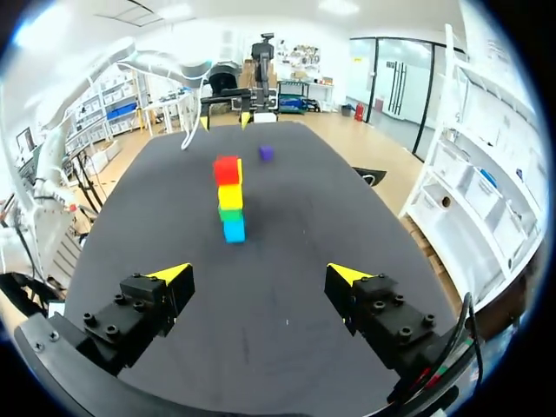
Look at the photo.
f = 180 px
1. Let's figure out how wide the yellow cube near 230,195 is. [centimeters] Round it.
Roughly 3 cm.
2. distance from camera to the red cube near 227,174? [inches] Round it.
It's about 9 in away.
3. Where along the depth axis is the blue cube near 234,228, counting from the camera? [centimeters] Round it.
Approximately 27 cm.
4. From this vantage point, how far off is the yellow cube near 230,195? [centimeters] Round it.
Roughly 25 cm.
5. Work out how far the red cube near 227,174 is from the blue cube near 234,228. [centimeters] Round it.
About 8 cm, straight-line.
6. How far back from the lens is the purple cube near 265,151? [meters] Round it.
I'd say 0.47 m.
